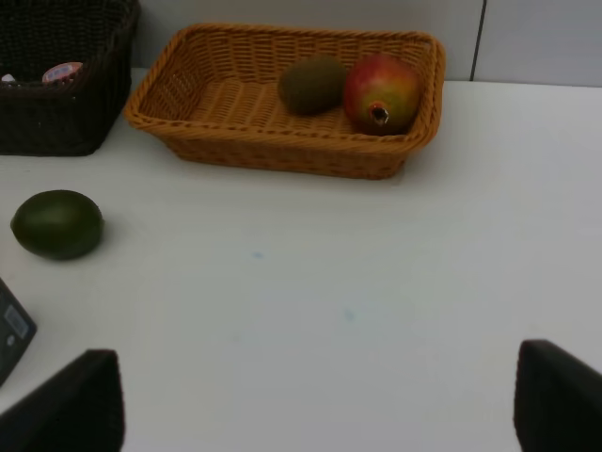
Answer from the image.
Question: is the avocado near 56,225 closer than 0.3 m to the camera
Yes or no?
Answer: no

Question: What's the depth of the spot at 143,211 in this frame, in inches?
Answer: 21.8 in

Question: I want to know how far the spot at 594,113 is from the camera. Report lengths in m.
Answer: 0.598 m

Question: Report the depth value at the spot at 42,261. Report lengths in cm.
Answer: 51.9 cm

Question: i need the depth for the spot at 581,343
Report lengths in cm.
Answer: 41.7 cm

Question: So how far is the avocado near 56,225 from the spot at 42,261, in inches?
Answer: 2.2 in

